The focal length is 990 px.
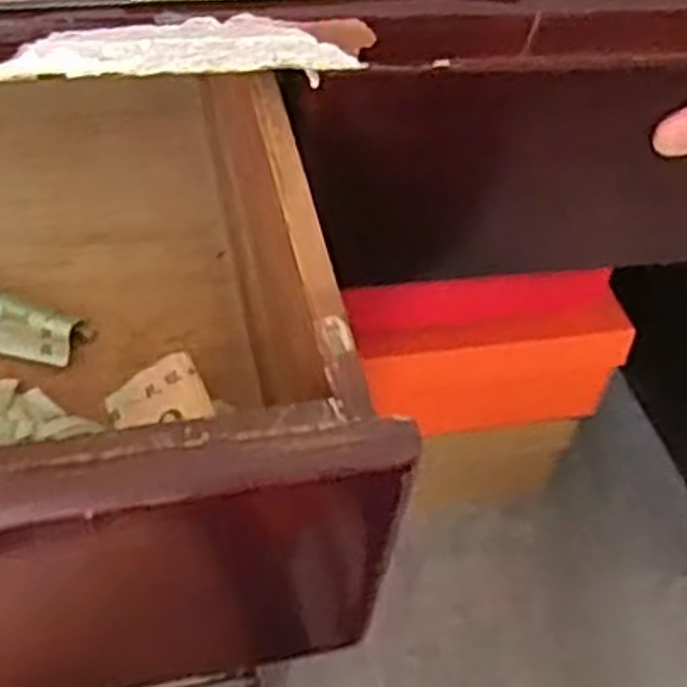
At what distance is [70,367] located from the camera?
41.9 cm

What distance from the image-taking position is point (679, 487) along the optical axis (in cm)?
108.0

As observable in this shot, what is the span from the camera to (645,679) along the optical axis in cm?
94.2

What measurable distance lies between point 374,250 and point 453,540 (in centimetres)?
32.4

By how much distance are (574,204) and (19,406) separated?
73.2 centimetres

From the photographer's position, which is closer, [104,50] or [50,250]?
[104,50]

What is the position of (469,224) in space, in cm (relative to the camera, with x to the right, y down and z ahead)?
(13.5, -12.9, 106.1)

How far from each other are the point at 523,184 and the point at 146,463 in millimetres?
822

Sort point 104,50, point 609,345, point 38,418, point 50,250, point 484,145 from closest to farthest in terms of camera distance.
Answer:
point 104,50 → point 38,418 → point 50,250 → point 609,345 → point 484,145

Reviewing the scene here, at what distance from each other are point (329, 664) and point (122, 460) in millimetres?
665

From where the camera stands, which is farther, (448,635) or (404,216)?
(404,216)

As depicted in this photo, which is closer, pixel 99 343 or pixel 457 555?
pixel 99 343

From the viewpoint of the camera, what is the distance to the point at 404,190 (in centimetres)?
106.5

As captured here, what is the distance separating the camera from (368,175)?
1066mm

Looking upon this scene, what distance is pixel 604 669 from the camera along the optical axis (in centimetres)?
94.7

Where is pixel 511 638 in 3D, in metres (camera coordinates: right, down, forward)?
(0.150, 0.258, 0.943)

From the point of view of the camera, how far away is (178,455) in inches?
10.43

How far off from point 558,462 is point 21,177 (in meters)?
0.715

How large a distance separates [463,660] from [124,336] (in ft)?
1.947

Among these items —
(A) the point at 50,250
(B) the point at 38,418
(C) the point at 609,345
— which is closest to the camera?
(B) the point at 38,418

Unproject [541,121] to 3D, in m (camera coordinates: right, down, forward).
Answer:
(0.203, -0.227, 0.988)

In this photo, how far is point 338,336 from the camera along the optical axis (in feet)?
1.005

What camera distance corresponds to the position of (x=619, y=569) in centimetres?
99.6
